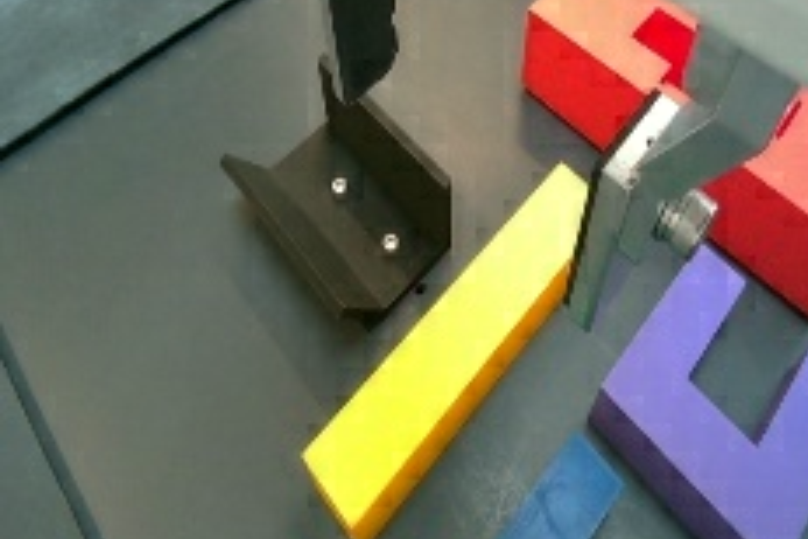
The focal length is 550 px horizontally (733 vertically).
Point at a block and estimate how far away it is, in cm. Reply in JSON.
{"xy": [372, 456], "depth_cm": 25.7}
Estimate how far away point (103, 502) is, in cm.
28.5
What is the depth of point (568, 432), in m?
0.301
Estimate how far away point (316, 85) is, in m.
0.421
